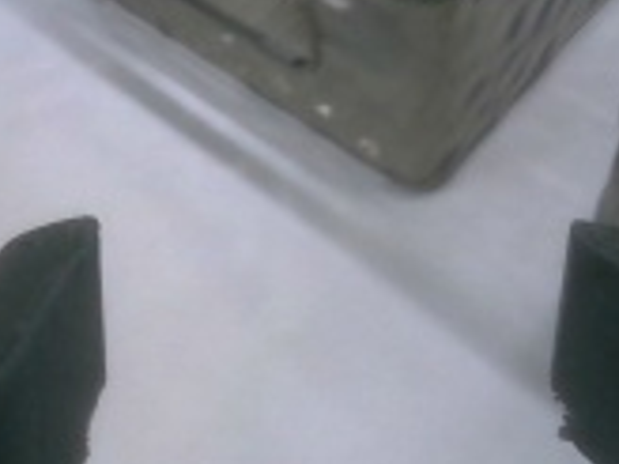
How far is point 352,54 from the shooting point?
19.2cm

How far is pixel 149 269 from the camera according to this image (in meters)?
0.227

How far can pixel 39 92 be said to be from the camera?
0.263 meters

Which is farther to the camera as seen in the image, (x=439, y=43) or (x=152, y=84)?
(x=152, y=84)

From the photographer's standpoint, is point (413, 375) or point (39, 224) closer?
point (413, 375)

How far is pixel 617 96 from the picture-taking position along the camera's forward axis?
0.240 metres

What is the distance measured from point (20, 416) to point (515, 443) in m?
0.150

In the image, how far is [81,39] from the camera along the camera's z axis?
0.893 feet

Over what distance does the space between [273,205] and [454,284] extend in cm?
5.5

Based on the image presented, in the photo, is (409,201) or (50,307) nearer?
(50,307)

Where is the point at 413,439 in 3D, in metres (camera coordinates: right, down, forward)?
(0.024, 0.049, 0.198)

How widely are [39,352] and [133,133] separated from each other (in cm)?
18.5

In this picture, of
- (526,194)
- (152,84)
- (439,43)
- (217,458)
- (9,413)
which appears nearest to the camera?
(9,413)

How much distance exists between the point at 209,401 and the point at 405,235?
0.069 metres

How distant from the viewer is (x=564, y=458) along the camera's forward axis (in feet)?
0.634

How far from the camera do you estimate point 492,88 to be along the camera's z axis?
0.705 feet

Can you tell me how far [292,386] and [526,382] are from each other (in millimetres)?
57

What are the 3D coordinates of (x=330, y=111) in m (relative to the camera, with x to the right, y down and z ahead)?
(0.005, -0.033, 0.224)

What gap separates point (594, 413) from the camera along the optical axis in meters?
0.098

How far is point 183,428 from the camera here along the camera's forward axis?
204 mm

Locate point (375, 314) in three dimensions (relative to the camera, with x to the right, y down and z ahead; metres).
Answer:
(0.017, 0.021, 0.214)

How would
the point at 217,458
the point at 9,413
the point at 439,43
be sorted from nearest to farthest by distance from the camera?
the point at 9,413 < the point at 439,43 < the point at 217,458
